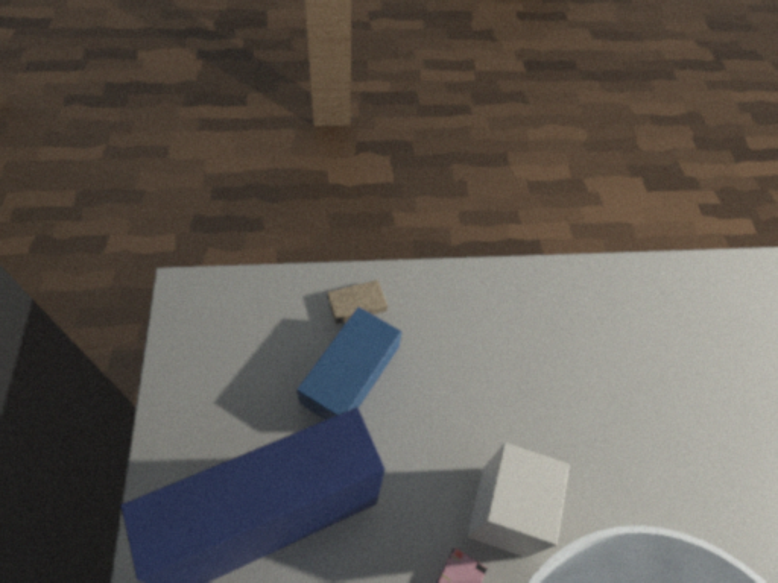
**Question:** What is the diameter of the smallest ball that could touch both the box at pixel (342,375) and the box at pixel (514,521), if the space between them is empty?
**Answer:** 13 centimetres

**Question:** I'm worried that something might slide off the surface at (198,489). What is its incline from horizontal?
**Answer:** 0 degrees

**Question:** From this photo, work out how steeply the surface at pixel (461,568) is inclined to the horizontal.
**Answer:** 0 degrees

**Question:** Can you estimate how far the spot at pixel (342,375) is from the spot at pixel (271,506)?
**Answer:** 17 centimetres

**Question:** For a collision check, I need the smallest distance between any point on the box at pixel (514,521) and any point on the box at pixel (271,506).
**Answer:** 9 centimetres

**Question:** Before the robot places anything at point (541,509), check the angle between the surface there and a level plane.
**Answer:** 0 degrees

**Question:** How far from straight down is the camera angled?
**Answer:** 31 degrees

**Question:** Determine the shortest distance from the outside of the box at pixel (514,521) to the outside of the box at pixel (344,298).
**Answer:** 19 centimetres

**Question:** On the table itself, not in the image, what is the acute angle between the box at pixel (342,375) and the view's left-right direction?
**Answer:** 59 degrees

